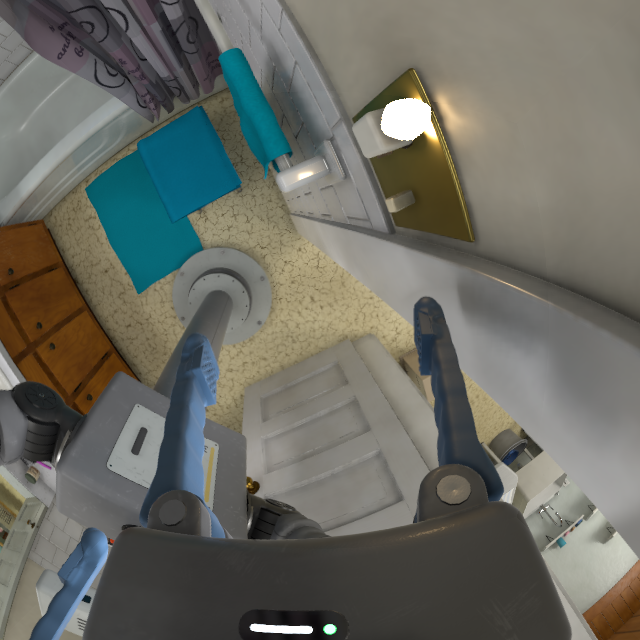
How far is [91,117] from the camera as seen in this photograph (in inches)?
28.35

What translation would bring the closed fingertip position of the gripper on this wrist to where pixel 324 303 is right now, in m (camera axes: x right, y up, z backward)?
(0.030, 0.103, -1.446)

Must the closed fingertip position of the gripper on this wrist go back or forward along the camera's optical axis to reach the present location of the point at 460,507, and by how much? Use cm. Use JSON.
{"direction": "back", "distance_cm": 12.2}

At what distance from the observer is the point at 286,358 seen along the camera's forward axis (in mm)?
1709

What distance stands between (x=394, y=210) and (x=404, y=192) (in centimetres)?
1.8

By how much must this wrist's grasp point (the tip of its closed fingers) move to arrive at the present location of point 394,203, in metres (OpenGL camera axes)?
(0.058, 0.094, -0.016)

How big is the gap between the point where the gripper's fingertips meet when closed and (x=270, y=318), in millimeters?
1447

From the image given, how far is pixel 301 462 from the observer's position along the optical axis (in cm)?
105.4

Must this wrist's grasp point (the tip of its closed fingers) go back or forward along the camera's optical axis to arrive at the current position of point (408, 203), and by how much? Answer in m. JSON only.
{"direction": "forward", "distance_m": 0.022}

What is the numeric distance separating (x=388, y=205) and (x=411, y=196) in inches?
0.83

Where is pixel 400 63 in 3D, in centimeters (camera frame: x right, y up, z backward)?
(4.9, 15.6, -12.4)

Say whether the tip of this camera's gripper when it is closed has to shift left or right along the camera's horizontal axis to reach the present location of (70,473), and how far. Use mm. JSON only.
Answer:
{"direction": "left", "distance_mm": 332}

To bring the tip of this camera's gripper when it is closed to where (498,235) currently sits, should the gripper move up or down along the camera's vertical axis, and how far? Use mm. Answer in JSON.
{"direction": "up", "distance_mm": 59}

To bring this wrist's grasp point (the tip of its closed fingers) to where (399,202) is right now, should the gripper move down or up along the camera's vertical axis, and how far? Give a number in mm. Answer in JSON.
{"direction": "up", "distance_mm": 96}

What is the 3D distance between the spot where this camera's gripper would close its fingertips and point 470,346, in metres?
0.123

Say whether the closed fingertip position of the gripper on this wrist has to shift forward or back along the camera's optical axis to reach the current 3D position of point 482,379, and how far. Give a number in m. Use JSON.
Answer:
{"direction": "forward", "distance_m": 0.024}

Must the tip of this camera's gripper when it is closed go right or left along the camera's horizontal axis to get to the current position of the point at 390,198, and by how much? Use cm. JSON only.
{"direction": "right", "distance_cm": 5.6}

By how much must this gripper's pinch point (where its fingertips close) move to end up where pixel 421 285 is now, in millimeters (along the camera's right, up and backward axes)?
(95, 41, -70)

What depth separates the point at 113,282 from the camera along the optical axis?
1342 millimetres
